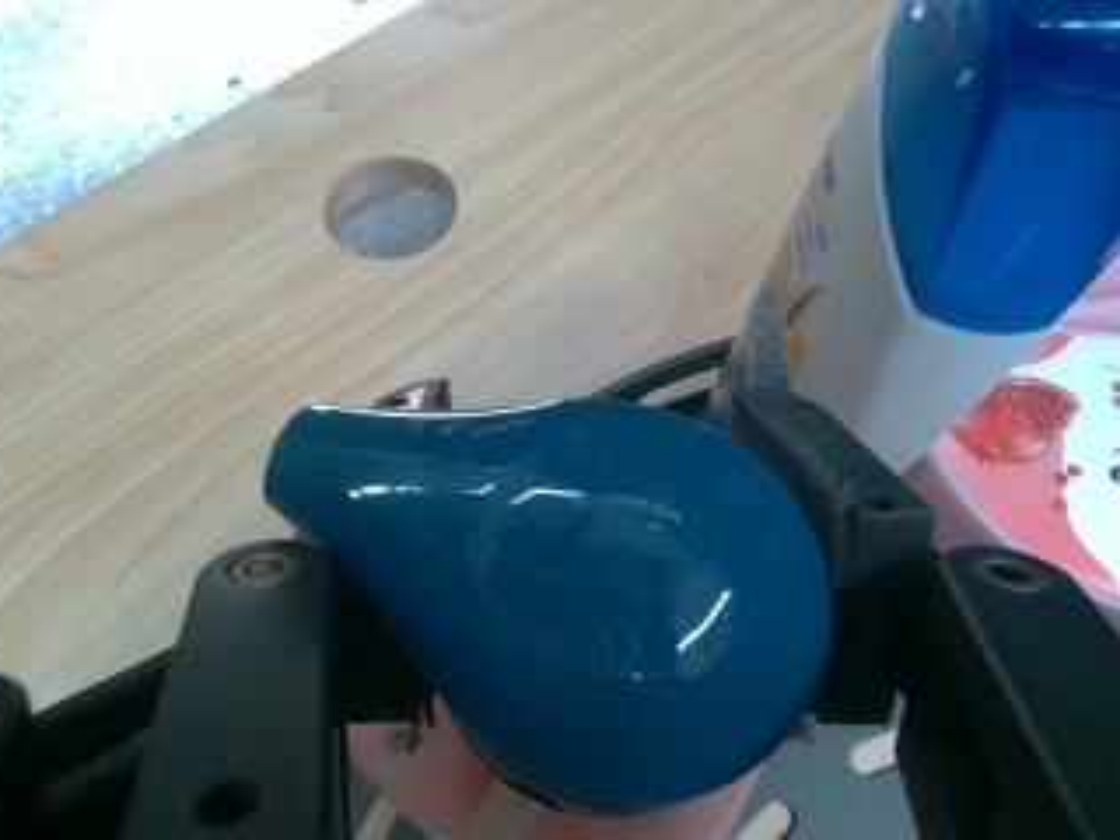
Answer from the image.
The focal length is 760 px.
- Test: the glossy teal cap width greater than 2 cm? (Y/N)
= Y
